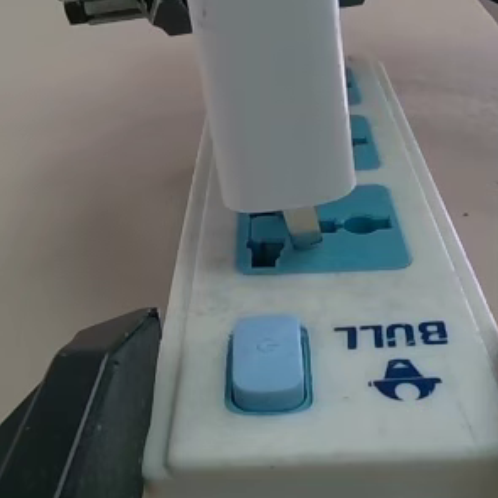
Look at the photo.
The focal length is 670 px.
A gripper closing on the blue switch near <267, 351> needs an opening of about 12 millimetres.
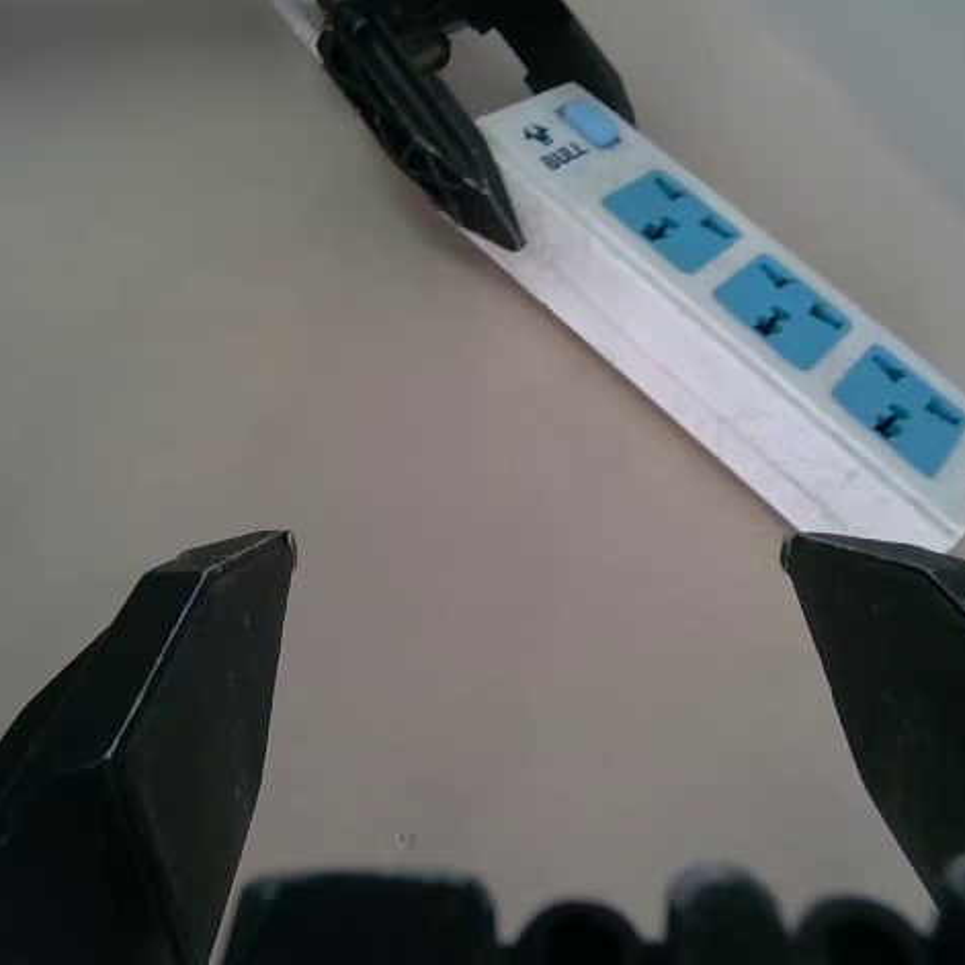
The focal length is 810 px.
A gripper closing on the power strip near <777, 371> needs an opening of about 69 millimetres.
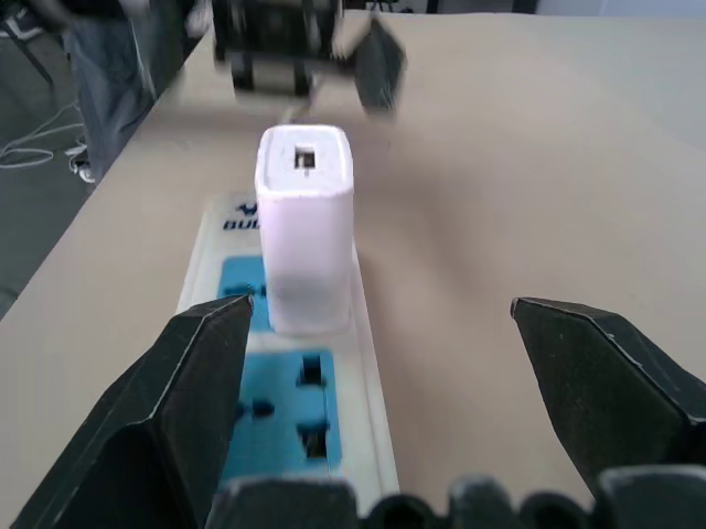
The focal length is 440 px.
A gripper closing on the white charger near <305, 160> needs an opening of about 25 millimetres.
